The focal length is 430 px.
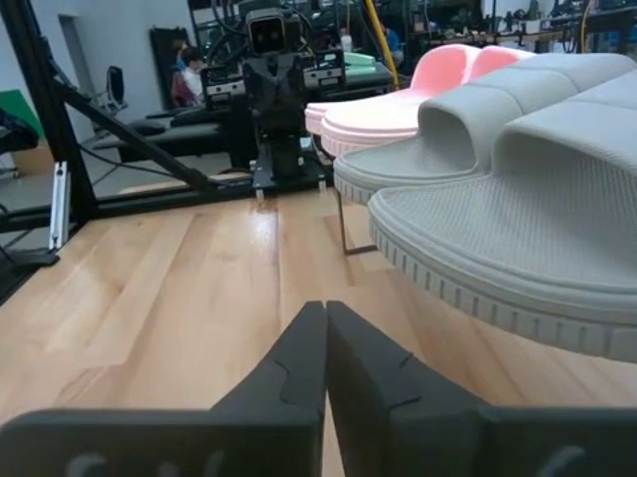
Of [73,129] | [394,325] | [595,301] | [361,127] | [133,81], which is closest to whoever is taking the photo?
[595,301]

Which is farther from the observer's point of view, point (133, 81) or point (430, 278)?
point (133, 81)

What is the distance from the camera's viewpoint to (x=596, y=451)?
0.04m

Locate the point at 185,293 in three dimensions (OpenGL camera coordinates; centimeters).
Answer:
(-14.8, -6.1, -46.6)

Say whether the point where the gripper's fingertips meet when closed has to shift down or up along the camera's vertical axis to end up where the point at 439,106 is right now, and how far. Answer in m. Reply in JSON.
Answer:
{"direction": "up", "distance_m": 0.086}

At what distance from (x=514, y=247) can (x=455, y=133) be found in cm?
10.7

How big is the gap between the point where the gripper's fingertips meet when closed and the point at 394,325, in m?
0.28

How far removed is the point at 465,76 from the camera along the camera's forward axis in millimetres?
367

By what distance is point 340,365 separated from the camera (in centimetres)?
8.8

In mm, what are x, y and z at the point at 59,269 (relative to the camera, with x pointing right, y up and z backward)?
(-352, -42, -557)

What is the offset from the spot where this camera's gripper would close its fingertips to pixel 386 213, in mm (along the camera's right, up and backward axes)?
(21, 28, -50)

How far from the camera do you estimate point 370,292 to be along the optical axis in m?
0.43

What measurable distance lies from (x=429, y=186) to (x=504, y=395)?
18.8 centimetres

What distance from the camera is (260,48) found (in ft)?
1.85

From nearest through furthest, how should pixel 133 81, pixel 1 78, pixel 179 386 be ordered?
pixel 179 386, pixel 1 78, pixel 133 81

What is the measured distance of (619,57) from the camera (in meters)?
0.20

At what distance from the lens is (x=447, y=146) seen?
0.747ft

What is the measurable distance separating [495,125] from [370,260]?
310 mm

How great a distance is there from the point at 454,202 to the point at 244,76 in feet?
1.45

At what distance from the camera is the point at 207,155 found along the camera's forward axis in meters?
1.09

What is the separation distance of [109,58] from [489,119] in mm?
5674

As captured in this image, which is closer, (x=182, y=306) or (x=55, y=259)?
(x=182, y=306)

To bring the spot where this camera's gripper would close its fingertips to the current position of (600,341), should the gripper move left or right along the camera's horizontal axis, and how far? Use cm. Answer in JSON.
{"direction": "right", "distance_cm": 6.7}

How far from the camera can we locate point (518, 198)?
0.527ft

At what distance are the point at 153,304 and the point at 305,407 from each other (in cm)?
43.5

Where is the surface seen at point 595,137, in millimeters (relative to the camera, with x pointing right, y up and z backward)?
(81, 30, -130)

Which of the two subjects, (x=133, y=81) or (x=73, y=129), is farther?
(x=133, y=81)
